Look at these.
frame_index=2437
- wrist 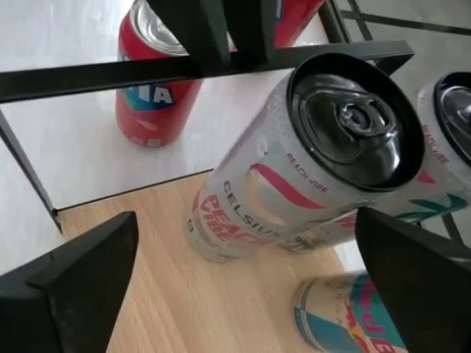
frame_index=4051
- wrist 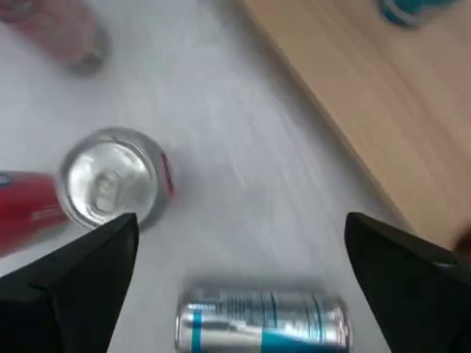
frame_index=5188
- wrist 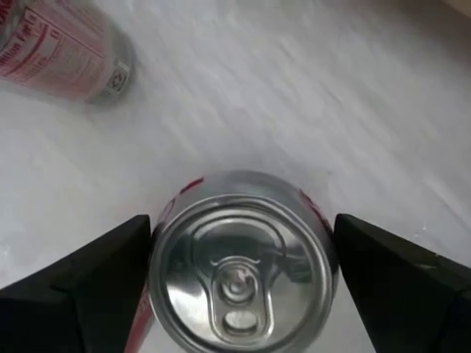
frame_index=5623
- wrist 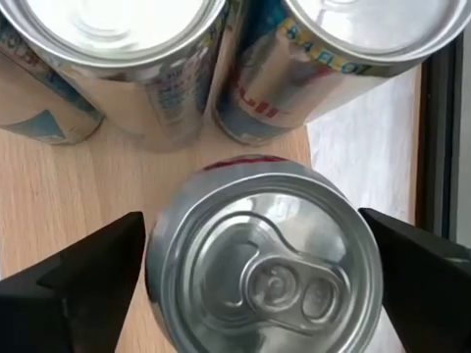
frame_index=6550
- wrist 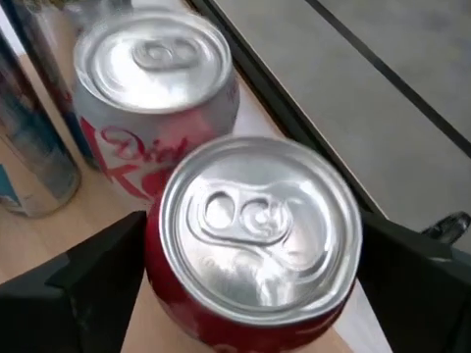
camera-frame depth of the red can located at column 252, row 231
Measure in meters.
0.084 m, roughly.

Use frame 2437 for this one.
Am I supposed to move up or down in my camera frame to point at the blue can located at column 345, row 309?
In the picture, down.

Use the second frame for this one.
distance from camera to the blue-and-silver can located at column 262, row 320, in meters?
0.247 m, roughly.

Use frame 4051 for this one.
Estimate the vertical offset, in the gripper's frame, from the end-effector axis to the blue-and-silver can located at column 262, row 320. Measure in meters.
0.137 m down in the tool frame.

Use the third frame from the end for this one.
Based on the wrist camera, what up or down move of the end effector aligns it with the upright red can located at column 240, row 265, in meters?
Nudge it 0.003 m down.

